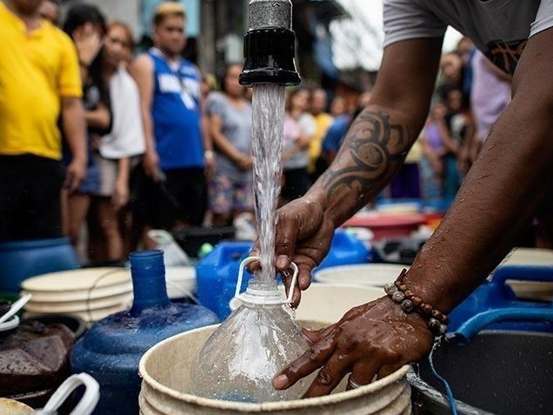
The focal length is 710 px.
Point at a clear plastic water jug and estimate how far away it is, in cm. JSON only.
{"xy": [251, 347], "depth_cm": 96.7}
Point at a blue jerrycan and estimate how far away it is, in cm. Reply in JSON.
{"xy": [129, 346], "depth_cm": 108.7}
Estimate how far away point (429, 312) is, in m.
0.908
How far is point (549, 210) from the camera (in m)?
1.721
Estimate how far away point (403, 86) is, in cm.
136.8
